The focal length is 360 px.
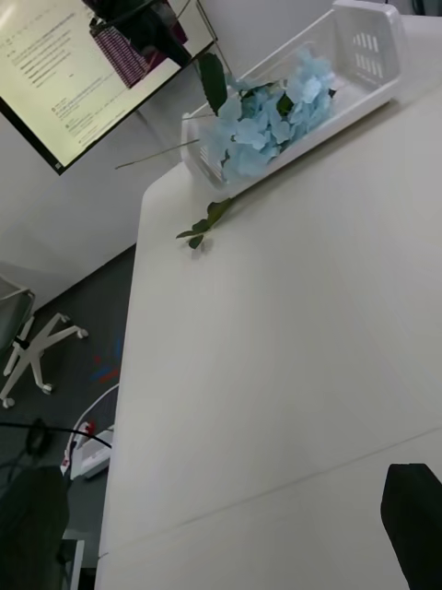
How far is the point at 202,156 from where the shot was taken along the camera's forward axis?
26.14 inches

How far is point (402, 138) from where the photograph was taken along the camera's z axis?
49.3 centimetres

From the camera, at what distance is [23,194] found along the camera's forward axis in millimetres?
2434

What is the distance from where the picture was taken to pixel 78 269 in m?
2.903

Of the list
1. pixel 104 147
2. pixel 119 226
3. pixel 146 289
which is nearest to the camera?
pixel 146 289

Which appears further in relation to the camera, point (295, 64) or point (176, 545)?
point (295, 64)

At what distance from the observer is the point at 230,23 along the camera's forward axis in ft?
6.330

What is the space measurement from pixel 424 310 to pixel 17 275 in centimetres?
310.5

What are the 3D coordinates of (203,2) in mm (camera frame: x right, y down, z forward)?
(-69, -1532, 1865)

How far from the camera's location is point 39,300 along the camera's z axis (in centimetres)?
305.8

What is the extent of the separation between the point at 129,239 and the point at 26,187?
2.525 ft

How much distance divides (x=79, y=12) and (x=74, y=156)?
24.00 inches

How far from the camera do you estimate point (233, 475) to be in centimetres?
32.4

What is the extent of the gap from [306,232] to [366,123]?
0.242m

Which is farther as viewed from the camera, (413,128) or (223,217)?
(223,217)

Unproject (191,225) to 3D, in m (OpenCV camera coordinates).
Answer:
(-0.047, -0.137, 0.699)

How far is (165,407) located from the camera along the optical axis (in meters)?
0.428

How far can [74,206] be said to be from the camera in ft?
8.326

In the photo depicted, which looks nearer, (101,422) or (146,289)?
(146,289)

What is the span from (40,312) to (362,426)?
3.253 m

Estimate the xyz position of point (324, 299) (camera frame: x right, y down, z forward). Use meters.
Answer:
(0.118, 0.003, 0.394)

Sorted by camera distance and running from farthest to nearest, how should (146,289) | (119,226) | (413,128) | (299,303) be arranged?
(119,226) > (146,289) > (413,128) > (299,303)

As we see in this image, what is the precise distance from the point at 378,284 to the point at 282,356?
0.122 metres
